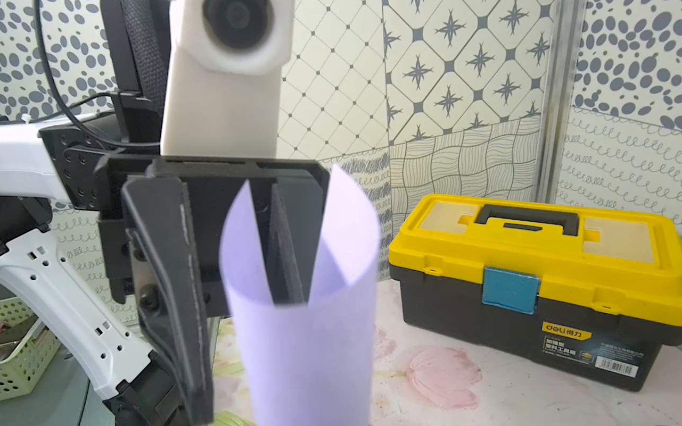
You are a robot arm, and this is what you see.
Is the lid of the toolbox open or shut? It is shut
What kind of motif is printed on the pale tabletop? Flowers
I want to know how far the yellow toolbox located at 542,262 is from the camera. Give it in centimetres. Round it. 47 centimeters
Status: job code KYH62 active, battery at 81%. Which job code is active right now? KYH62
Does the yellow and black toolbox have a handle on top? Yes, it does
